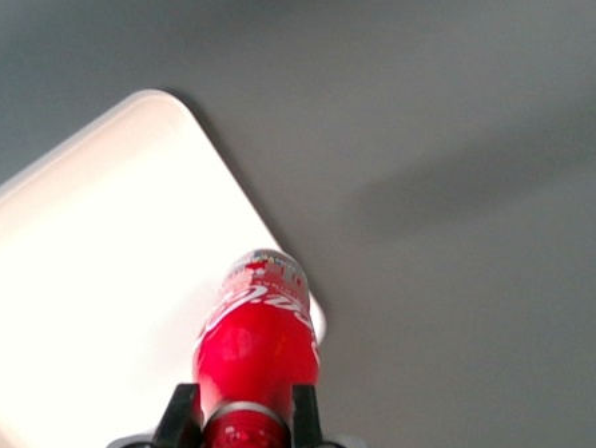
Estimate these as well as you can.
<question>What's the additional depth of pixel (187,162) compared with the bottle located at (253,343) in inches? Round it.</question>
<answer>Taking the bottle located at (253,343) as the reference, pixel (187,162) is farther away by 10 inches.</answer>
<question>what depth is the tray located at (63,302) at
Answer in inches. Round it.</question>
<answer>Looking through the camera, the tray located at (63,302) is about 18 inches away.</answer>
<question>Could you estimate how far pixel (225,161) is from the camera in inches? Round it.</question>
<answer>The image puts pixel (225,161) at a depth of 17 inches.</answer>
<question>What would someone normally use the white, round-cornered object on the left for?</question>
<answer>Carrying or holding items</answer>
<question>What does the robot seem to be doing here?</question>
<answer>Picking up or placing a bottle</answer>
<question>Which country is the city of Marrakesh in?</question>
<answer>Marrakesh is in Morocco.</answer>
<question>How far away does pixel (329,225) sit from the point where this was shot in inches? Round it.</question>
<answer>The camera is separated from pixel (329,225) by 17 inches.</answer>
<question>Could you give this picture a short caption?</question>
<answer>A gripper holds a red Coca-Cola bottle over the edge of a white tray on a grey surface.</answer>
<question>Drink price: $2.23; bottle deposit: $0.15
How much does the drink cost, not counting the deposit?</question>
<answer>$2.23</answer>
